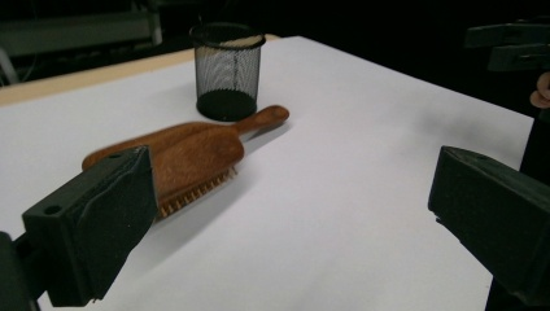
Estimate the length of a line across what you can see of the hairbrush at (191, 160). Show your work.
Actual size ≈ 7.2 cm
Edges: (180, 124), (202, 195)
Apparent size = sqrt((202 - 180)^2 + (195 - 124)^2) = 74 px
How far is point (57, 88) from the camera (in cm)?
41.0
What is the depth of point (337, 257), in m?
0.228
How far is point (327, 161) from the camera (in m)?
0.324
